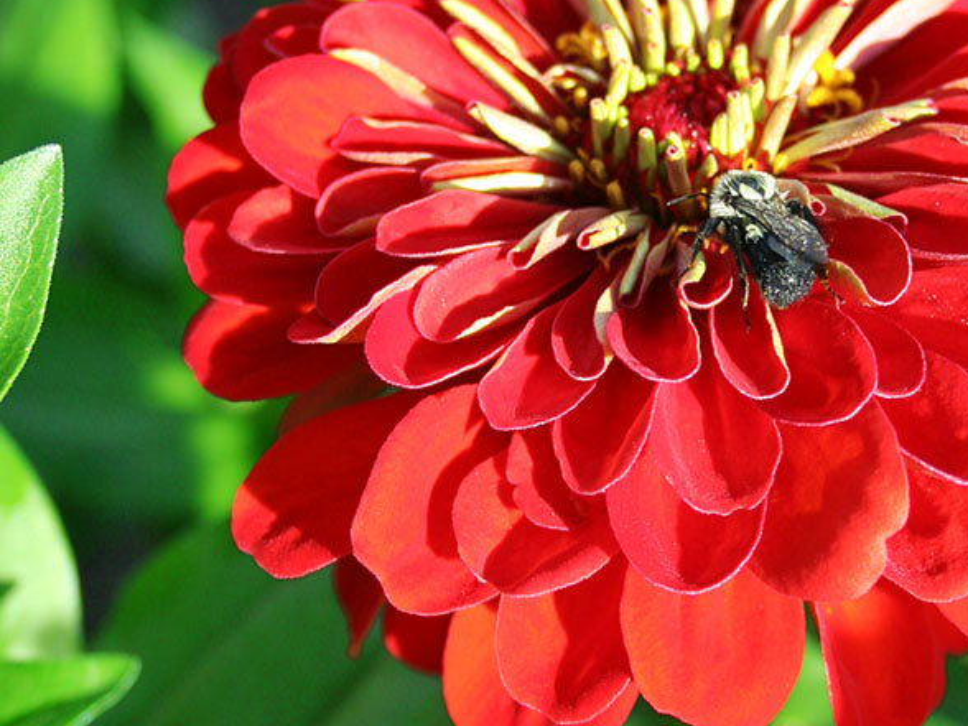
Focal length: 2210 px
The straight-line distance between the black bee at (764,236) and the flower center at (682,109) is 1.2in.
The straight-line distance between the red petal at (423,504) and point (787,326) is 1.4in.
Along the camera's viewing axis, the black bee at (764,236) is 7.8in out.
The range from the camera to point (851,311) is 7.9in.
